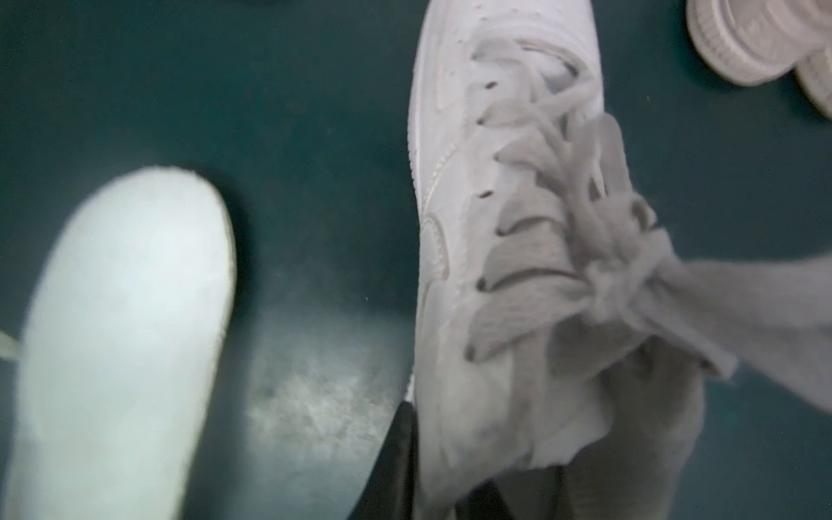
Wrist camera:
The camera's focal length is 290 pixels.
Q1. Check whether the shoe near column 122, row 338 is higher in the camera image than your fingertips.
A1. Yes.

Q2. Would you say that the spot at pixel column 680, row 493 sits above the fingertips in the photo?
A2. No.

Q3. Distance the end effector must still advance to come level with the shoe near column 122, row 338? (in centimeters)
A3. About 4.8 cm along the axis.

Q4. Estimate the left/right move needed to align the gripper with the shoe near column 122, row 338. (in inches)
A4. Probably 5.8 in left.

